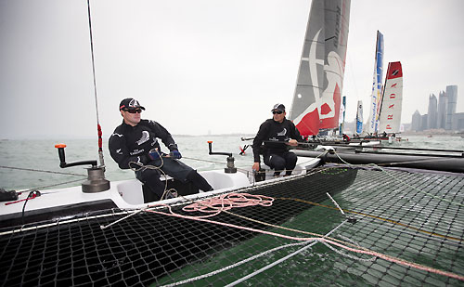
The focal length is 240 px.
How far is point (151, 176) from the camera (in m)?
2.336
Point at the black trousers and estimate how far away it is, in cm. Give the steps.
Position in the image: (172, 172)
Edges: (136, 177), (202, 176)
Size in pixels = √((202 - 136)² + (177 - 176)²) = 66 px
Real size ≈ 66.5 cm
Depth = focal length · real size / size in pixels = 240 · 66.5 / 66 = 241.8 cm
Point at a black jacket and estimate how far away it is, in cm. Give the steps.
Position in the image: (137, 142)
Edges: (109, 150), (169, 133)
Size in pixels = √((169 - 109)² + (150 - 133)²) = 62 px
Real size ≈ 64.4 cm
Depth = focal length · real size / size in pixels = 240 · 64.4 / 62 = 249.3 cm
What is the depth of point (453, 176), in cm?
301.9
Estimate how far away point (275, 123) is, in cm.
348.0
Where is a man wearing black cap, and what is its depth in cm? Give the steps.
Position in the image: (149, 152)
Edges: (119, 106), (204, 190)
Size in pixels = √((204 - 119)² + (190 - 106)²) = 120 px
Real size ≈ 123.6 cm
Depth = focal length · real size / size in pixels = 240 · 123.6 / 120 = 247.2 cm
